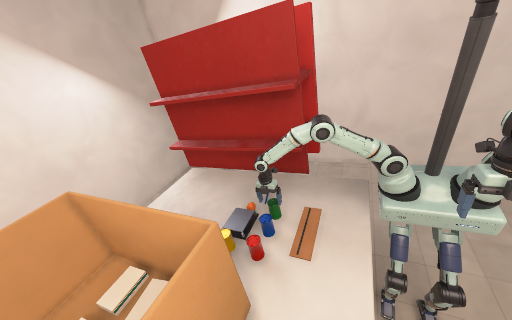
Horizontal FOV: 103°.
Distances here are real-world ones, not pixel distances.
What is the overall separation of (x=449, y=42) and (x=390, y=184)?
1.75 meters

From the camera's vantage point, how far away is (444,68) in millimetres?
1817

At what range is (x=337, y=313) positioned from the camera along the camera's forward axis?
66.2 centimetres

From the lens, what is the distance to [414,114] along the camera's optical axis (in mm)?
2083

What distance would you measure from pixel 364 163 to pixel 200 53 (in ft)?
7.37

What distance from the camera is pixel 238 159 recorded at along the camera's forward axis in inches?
60.86

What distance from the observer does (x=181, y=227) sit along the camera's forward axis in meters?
0.60

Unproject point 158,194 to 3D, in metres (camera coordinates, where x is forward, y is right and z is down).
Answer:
(2.903, -1.379, 0.488)

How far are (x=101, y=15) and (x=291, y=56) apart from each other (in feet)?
8.08

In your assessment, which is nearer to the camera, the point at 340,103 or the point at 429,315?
the point at 429,315

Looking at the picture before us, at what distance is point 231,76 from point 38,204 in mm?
2119

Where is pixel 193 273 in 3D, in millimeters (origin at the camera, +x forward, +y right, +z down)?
(459, -140, 254)

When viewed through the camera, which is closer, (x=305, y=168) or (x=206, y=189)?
(x=305, y=168)

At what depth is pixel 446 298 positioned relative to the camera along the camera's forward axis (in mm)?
884

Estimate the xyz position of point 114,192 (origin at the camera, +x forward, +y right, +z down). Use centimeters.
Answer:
(242.7, -167.3, 38.4)

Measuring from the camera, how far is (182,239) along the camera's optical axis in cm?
64.5

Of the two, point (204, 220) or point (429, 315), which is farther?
point (429, 315)

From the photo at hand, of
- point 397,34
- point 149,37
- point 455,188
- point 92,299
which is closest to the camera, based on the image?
point 455,188

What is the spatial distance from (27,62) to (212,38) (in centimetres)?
182.5

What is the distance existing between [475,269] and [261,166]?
5.256 ft

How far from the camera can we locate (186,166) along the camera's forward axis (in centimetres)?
343.7

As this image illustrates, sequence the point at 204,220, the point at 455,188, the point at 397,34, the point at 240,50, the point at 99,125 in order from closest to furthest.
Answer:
the point at 204,220 < the point at 455,188 < the point at 240,50 < the point at 397,34 < the point at 99,125

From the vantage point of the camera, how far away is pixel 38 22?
180.9cm
